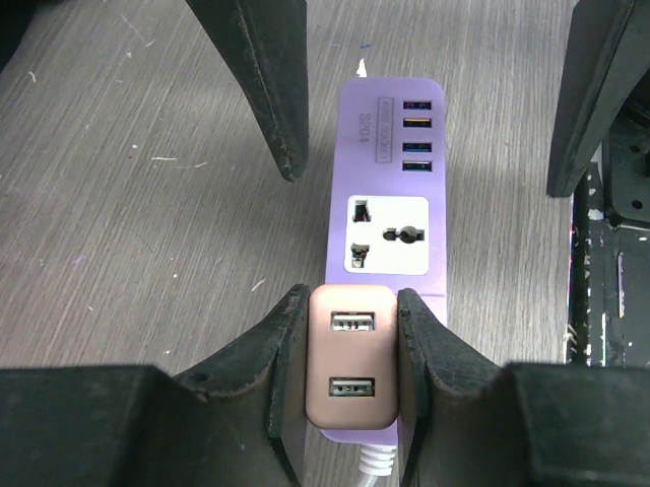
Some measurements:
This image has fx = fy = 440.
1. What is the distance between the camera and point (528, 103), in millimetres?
292 mm
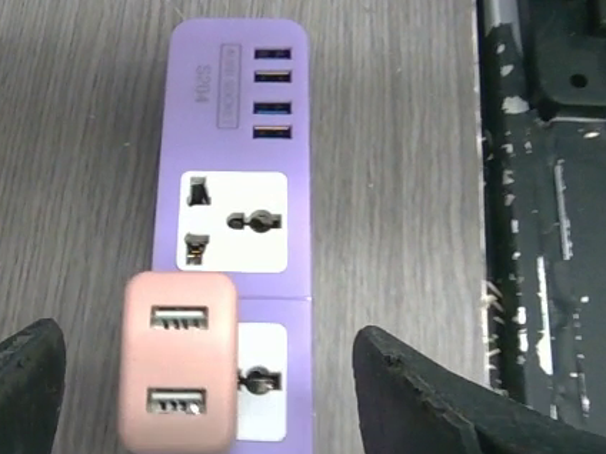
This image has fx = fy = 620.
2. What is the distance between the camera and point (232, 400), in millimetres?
128 mm
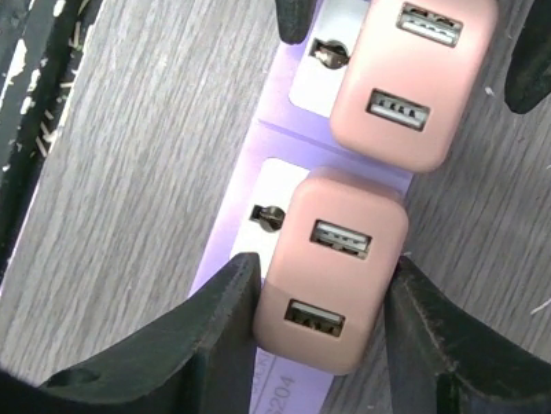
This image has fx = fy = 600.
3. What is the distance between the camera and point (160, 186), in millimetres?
202 mm
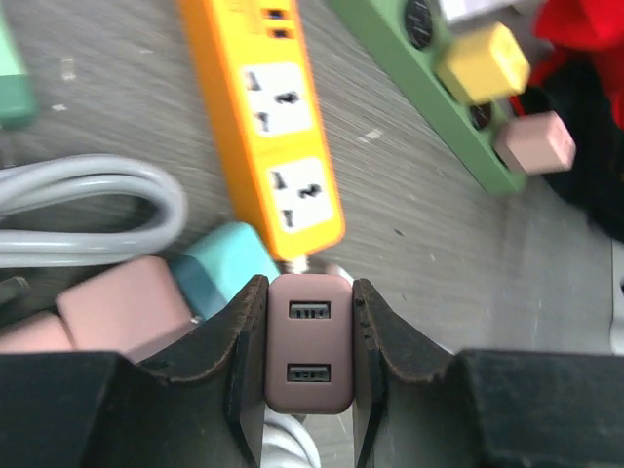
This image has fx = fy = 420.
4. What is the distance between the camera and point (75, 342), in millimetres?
155 mm
